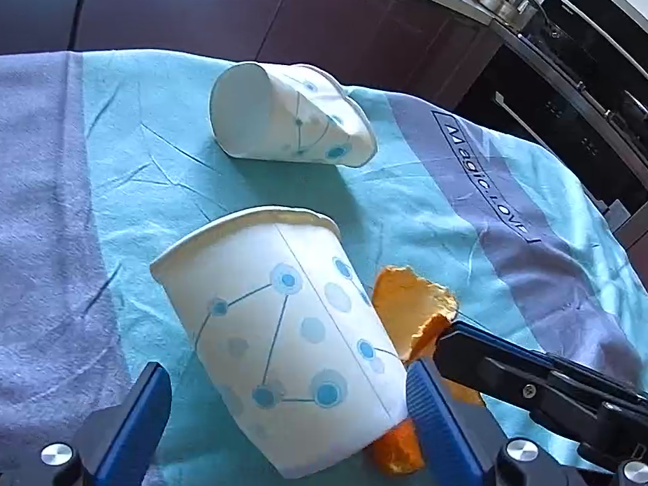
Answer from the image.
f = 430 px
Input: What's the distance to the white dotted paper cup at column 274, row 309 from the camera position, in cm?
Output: Approximately 11.9 cm.
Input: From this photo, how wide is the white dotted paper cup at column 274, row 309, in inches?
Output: Close to 2.2 in.
